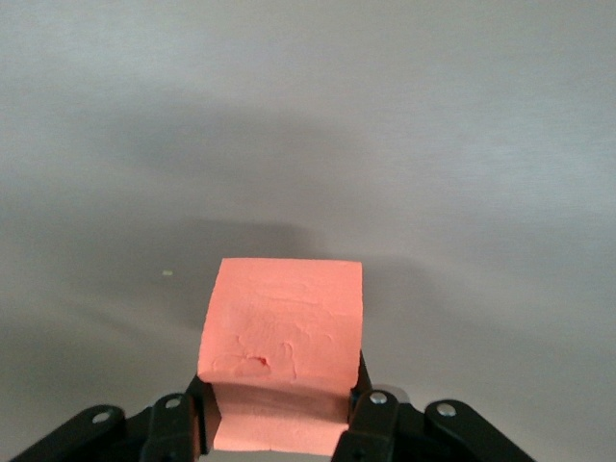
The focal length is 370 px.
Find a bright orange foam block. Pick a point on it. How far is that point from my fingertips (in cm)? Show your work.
Where the fingertips would meet: at (285, 368), depth ~ 16.4 cm
Bright orange foam block: at (281, 341), depth ~ 13.4 cm
Forward = object depth - fingertip depth = 13.4 - 16.4 = -3.0 cm
Right of the fingertips ~ 0.0 cm
Down from the fingertips ~ -2.0 cm
Distance = sqrt(forward**2 + right**2 + down**2) = sqrt((-3.0)**2 + 0.0**2 + (-2.0)**2) = 3.6 cm
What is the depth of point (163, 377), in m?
0.282
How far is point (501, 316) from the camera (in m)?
0.237
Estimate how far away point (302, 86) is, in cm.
22.2
